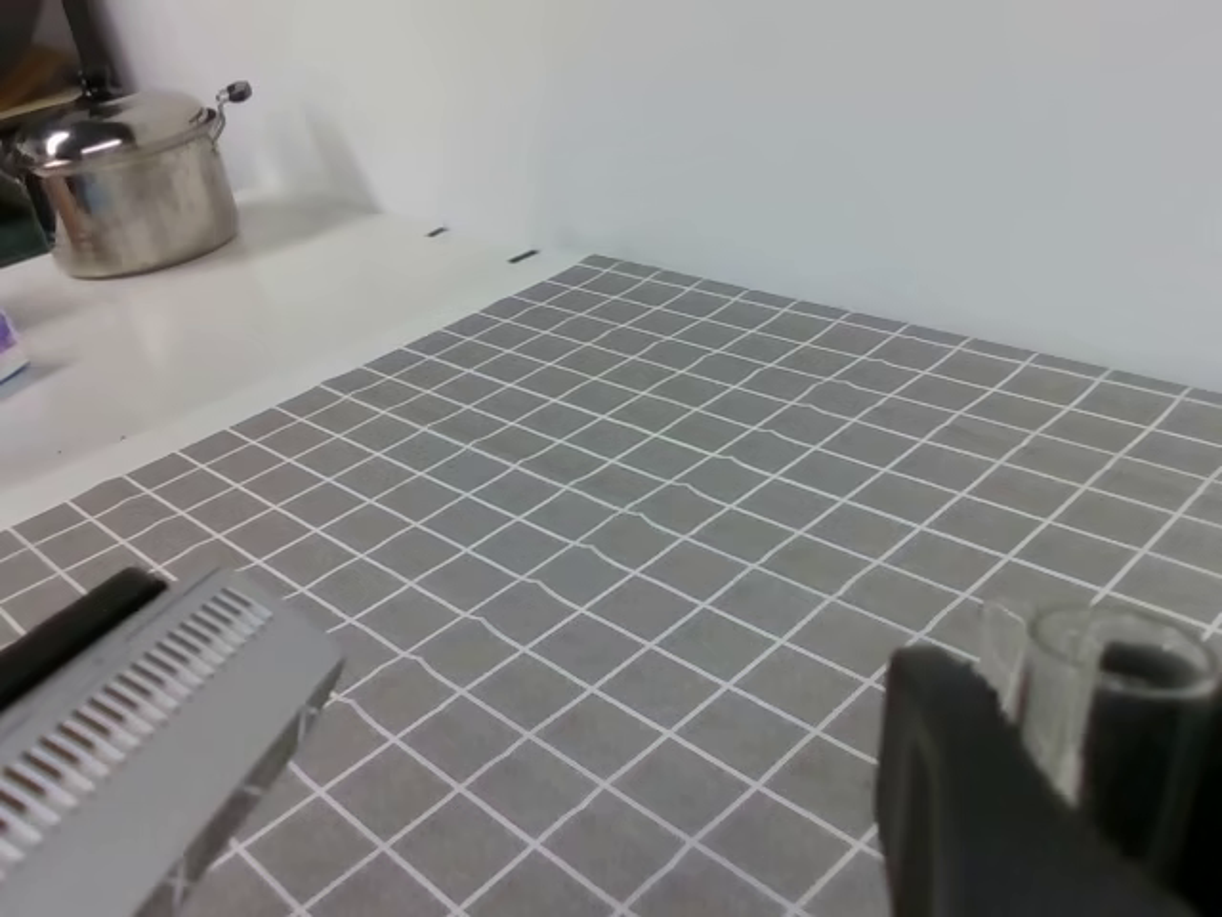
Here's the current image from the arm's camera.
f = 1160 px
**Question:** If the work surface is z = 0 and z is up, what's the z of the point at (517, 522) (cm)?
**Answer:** About 0.0 cm.

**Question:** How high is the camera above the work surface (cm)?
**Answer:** About 33.3 cm.

